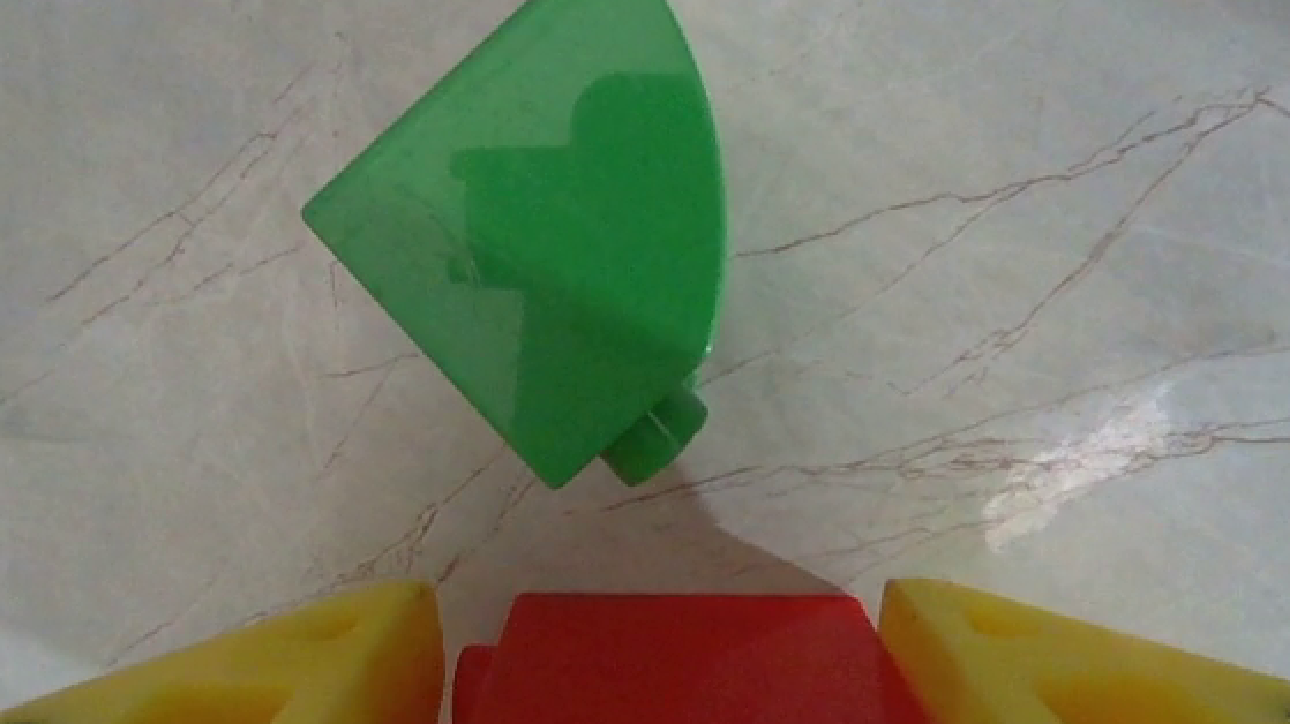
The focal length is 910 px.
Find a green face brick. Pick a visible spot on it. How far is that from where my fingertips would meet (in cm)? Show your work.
Where the fingertips would meet: pixel (659, 629), depth ≈ 9.3 cm
Green face brick: pixel (534, 220), depth ≈ 6.6 cm
Ahead = object depth − fingertip depth = 6.6 − 9.3 = -2.7 cm
Right of the fingertips ≈ -0.9 cm
Down from the fingertips ≈ -4.0 cm
Distance = √(ahead² + right² + down²) = √((-2.7)² + (-0.9)² + (-4.0)²) = 4.9 cm
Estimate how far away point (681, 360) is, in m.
0.067
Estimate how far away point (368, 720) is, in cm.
7.1
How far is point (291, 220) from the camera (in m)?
0.098
